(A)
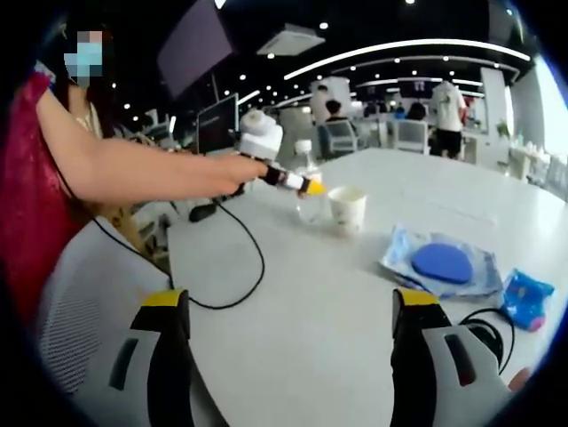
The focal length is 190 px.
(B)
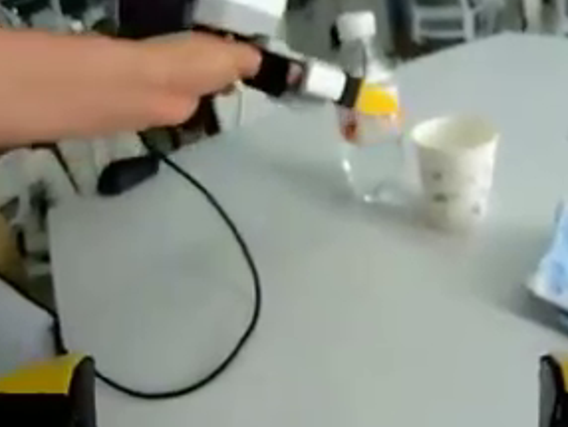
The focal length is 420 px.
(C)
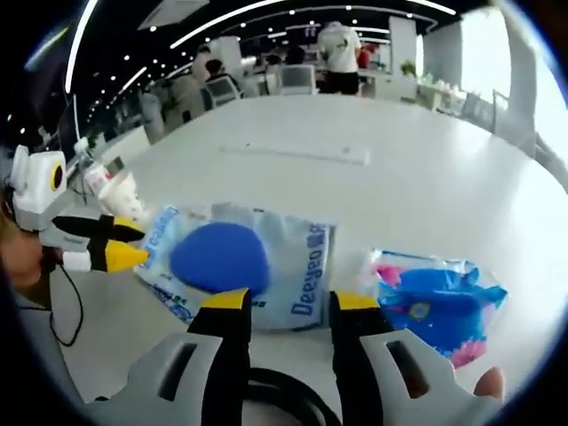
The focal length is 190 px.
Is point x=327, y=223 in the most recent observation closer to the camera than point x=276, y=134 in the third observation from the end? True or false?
true

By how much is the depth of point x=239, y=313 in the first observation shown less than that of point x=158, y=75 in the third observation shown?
278.9 cm

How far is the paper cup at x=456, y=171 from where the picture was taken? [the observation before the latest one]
29.8 cm

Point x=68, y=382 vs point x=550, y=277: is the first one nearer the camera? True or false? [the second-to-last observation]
true

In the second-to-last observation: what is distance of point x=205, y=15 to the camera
26.3 cm

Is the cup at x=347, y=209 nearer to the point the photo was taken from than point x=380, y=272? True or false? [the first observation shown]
false

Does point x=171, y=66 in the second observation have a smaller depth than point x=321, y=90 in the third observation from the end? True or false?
true

